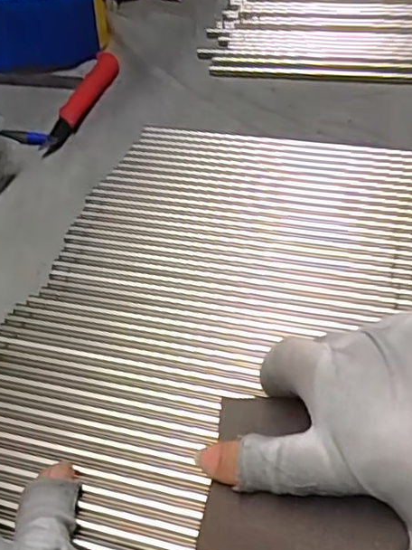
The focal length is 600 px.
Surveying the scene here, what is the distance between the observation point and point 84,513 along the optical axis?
25.7 cm

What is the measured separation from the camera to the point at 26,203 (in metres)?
0.439

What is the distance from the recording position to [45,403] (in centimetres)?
30.3

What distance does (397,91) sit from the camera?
1.605 ft

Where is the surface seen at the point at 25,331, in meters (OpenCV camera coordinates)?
(-0.102, 0.032, 0.340)

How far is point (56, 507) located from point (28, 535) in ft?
0.056

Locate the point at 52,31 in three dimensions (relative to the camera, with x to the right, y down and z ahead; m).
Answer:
(-0.132, -0.208, 0.547)

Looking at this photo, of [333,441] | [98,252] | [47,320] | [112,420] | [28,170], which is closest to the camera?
[333,441]

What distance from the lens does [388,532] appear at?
20.1cm

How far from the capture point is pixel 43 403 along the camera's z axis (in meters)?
0.303

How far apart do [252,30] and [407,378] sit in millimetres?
453

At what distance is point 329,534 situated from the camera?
0.207 metres

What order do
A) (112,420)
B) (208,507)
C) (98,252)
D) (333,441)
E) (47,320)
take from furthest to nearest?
(98,252)
(47,320)
(112,420)
(208,507)
(333,441)

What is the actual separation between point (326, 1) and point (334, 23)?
1.34 inches

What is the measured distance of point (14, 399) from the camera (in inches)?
12.06

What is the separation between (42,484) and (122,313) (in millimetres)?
116

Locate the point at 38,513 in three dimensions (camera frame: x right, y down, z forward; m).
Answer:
(-0.068, 0.097, 0.238)

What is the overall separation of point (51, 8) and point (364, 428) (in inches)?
18.57

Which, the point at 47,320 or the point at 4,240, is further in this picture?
the point at 4,240

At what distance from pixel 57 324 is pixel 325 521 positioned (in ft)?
0.634

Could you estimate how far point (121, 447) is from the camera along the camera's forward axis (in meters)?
0.280

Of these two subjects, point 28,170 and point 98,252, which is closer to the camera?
point 98,252

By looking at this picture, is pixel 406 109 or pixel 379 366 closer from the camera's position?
pixel 379 366
